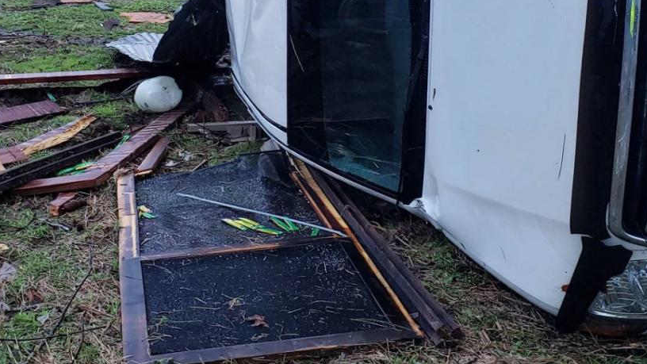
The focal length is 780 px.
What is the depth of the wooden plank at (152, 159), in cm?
504.3
